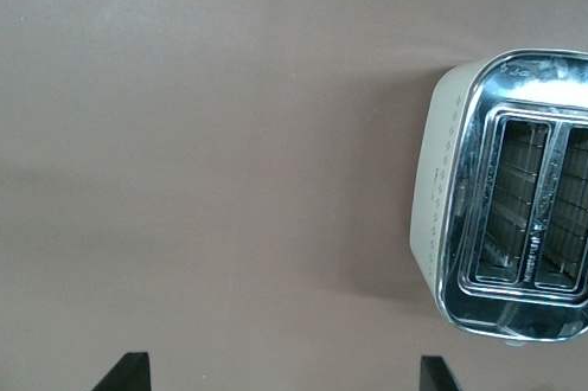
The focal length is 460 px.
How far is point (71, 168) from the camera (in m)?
0.576
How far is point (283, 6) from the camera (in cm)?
52.8
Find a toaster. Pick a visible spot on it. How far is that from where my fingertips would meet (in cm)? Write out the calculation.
Where the fingertips would meet: at (289, 365), depth ≈ 16.4 cm
Toaster: at (536, 138), depth ≈ 37.8 cm
Ahead = object depth − fingertip depth = 37.8 − 16.4 = 21.4 cm
Right of the fingertips ≈ 19.0 cm
Down from the fingertips ≈ -11.0 cm
Straight-line distance = √(ahead² + right² + down²) = √(21.4² + 19.0² + (-11.0)²) = 30.7 cm
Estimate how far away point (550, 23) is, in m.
0.521
